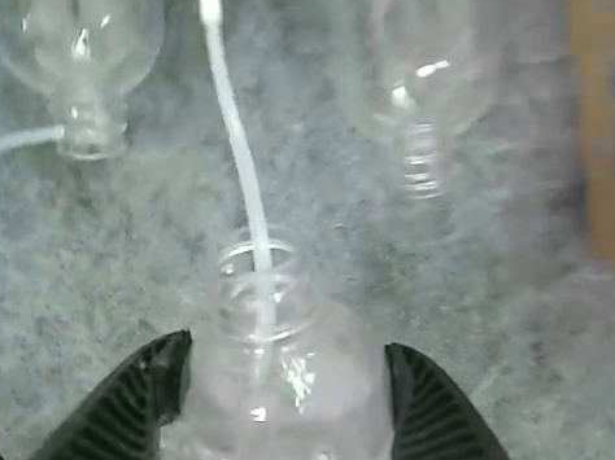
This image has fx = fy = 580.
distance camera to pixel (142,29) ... 17 cm
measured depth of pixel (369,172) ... 19 cm
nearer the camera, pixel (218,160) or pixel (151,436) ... pixel (151,436)
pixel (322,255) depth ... 20 cm
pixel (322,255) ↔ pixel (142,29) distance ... 9 cm
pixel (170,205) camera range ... 19 cm
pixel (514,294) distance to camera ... 21 cm
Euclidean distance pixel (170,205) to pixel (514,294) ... 12 cm
